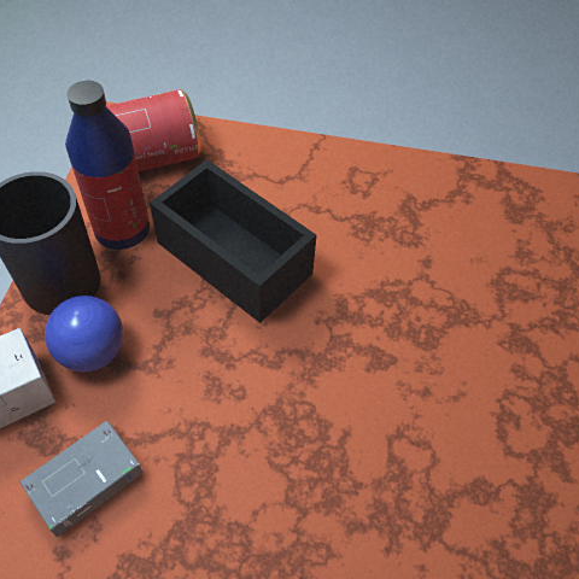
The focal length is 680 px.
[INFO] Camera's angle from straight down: 34 deg
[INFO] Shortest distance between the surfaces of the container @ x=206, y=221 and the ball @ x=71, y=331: 0.093 m
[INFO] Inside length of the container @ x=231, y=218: 0.126 m
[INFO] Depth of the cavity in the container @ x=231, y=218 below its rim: 0.054 m
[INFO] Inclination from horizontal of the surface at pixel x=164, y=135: 57 deg
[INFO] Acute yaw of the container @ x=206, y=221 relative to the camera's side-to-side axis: 41 deg
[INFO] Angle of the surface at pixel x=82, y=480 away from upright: 90 deg
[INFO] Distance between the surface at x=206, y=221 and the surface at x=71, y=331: 0.200 m
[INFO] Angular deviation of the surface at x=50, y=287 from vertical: 1 deg
